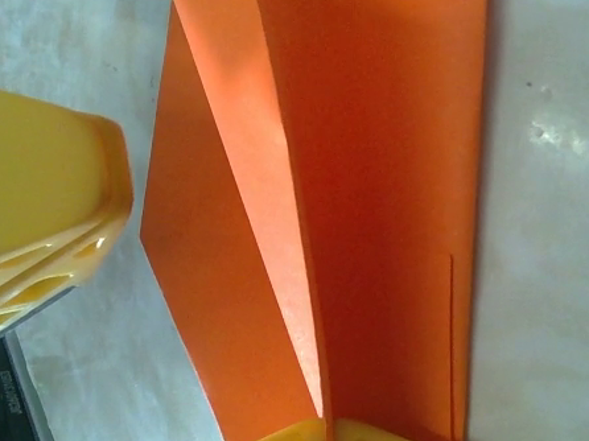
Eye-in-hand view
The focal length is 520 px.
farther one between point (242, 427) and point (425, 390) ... point (242, 427)
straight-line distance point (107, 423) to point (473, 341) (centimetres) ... 17.6
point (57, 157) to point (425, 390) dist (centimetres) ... 6.4
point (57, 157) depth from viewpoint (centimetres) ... 6.9
